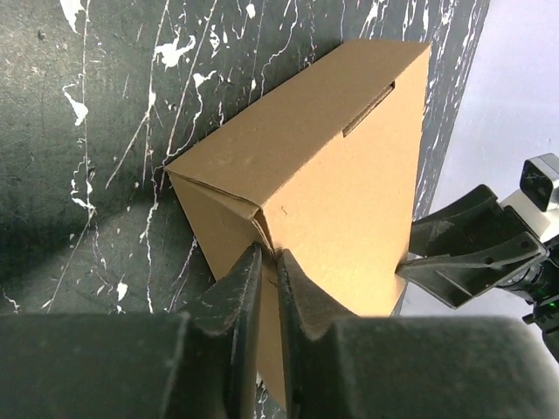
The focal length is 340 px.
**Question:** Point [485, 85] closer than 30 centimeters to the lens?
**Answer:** no

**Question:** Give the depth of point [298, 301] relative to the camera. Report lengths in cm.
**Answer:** 8.6 centimeters

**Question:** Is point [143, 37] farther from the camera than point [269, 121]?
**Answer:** no

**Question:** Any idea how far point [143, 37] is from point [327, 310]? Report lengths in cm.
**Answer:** 12.5 centimeters

